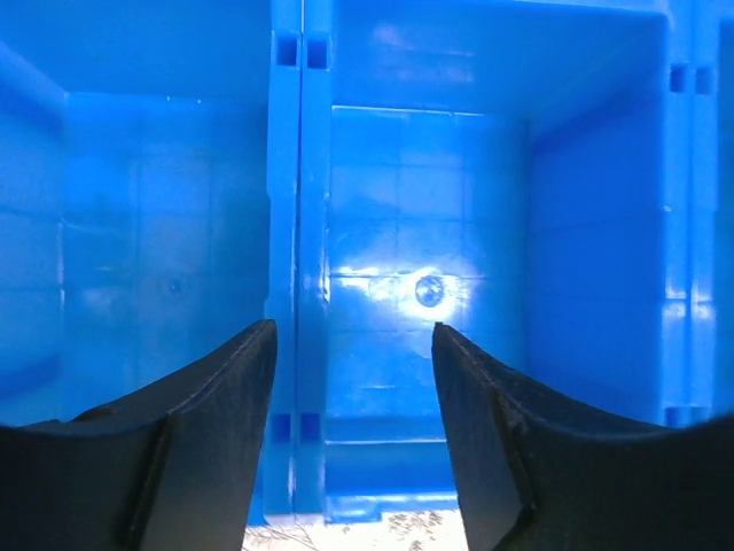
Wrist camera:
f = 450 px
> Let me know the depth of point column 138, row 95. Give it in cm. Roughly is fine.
26
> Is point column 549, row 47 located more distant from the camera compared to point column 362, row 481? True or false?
False
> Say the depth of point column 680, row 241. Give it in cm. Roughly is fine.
17
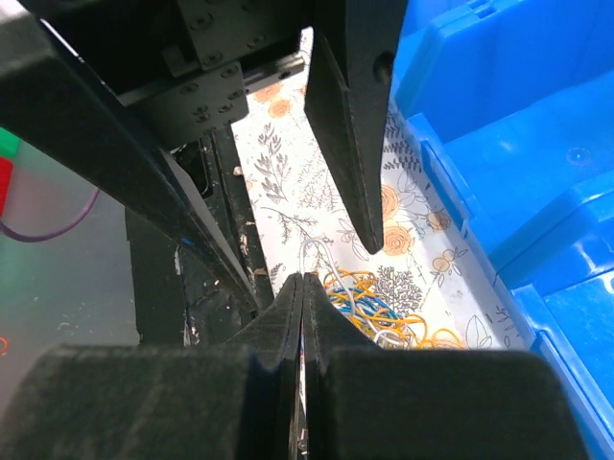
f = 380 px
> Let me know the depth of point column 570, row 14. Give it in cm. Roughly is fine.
26
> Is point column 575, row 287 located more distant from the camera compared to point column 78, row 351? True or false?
True
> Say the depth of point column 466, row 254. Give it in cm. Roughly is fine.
29
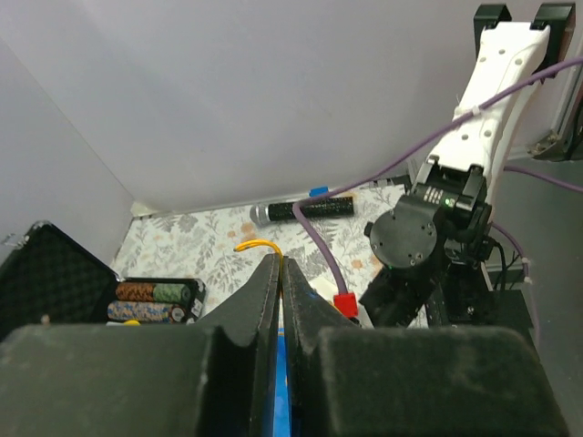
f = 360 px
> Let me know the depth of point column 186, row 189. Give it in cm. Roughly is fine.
93
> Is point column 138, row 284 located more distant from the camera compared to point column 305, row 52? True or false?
True
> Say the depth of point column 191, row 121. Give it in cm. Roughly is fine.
75
